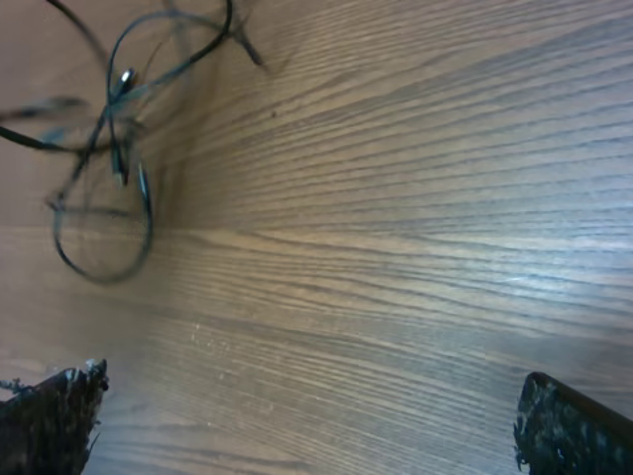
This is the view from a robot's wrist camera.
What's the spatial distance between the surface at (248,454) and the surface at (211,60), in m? 0.344
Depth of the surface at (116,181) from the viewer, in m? 0.459
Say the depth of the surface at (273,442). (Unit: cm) 31.8
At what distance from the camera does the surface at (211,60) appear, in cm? 39.8
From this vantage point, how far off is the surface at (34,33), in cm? 60.8
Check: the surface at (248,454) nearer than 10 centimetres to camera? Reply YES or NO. NO
